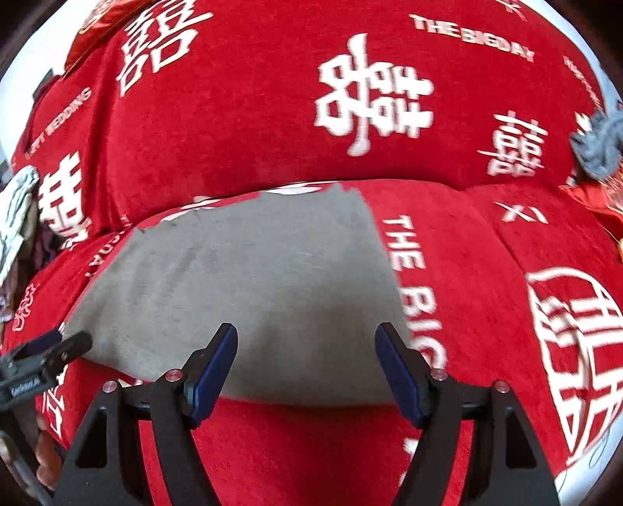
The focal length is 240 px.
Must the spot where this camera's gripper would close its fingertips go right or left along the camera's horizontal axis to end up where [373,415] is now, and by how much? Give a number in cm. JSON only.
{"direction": "right", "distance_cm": 4.6}

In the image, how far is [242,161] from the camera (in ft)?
1.20

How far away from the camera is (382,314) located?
18.1 cm

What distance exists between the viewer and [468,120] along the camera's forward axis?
29.5 centimetres

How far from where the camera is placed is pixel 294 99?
11.70 inches

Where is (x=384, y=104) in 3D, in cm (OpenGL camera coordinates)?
(12.0, 24.5, -29.0)

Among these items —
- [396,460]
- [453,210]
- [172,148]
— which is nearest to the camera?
[396,460]

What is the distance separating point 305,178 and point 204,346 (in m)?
0.32

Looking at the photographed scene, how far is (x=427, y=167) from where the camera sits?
14.16 inches

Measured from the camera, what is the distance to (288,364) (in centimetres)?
16.4

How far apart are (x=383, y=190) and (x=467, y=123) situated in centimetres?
22.0

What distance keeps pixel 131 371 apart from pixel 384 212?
352 millimetres

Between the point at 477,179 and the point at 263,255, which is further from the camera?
the point at 477,179

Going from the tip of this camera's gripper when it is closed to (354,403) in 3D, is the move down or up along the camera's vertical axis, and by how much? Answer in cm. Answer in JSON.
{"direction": "down", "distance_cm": 5.6}

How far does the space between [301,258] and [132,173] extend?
1.374 ft

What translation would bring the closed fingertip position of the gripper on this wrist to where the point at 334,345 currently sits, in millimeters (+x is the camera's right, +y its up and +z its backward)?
(20, -23, -41)

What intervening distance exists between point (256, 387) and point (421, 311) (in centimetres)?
14.9

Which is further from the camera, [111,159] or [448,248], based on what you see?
[111,159]

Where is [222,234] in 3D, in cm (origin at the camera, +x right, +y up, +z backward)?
(-11.3, 4.2, -31.4)

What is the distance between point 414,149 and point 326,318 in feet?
1.05

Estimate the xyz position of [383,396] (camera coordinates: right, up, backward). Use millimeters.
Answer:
(53, -89, -139)

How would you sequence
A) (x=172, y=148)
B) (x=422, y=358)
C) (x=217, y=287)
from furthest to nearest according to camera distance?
(x=172, y=148) → (x=217, y=287) → (x=422, y=358)

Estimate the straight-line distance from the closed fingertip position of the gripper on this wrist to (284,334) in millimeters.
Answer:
58

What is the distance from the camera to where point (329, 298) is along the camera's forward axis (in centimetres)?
20.5

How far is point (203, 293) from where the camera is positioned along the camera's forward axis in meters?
0.23

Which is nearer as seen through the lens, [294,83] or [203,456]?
[203,456]

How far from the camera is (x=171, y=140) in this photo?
0.33 m
